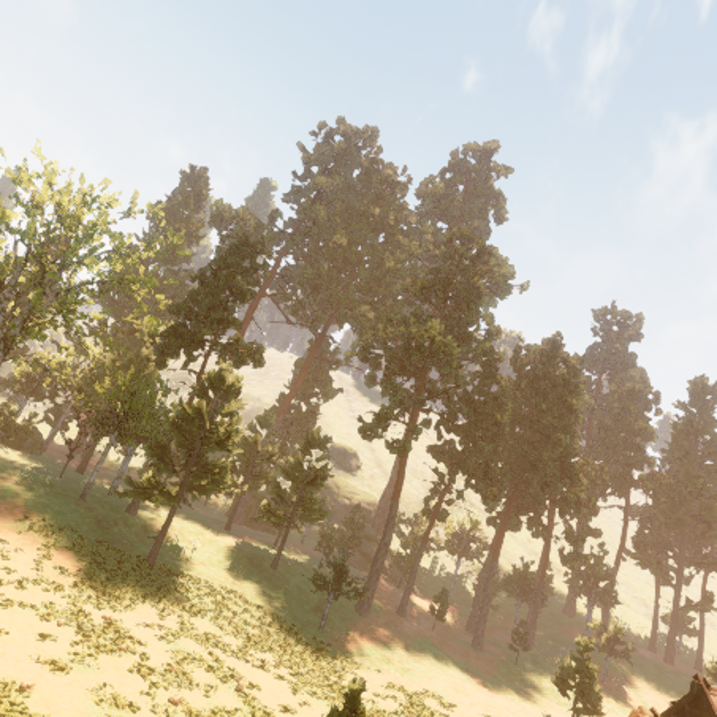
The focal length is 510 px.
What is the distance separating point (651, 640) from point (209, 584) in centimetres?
5483

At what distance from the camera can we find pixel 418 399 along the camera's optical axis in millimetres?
43221

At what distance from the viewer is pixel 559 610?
2637 inches

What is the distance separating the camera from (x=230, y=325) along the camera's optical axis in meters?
39.4

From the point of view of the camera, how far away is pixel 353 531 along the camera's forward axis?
5372 centimetres

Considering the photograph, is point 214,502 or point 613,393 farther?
point 613,393

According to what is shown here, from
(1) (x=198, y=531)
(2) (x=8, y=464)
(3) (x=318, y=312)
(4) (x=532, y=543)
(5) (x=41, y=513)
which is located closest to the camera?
(5) (x=41, y=513)

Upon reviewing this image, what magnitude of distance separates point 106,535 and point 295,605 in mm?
14170

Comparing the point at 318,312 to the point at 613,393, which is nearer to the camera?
the point at 318,312

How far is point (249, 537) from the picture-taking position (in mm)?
48711

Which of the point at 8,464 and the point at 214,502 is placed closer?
the point at 8,464

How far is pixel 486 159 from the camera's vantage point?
7484 cm

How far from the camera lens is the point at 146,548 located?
120ft

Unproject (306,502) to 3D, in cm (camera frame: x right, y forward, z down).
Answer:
(-416, 4087, 1104)

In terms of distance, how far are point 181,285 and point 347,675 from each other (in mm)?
49622

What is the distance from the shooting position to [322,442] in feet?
144

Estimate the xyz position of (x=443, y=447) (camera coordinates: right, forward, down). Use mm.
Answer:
(8716, 53557, 8793)

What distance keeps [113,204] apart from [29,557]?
24838mm

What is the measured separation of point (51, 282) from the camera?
35.9m

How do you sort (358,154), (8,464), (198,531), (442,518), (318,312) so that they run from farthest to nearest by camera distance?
(358,154)
(318,312)
(442,518)
(198,531)
(8,464)

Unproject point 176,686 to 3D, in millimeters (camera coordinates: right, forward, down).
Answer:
(-7732, 22596, 13669)

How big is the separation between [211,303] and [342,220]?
26161 millimetres

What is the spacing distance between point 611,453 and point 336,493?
35769 millimetres
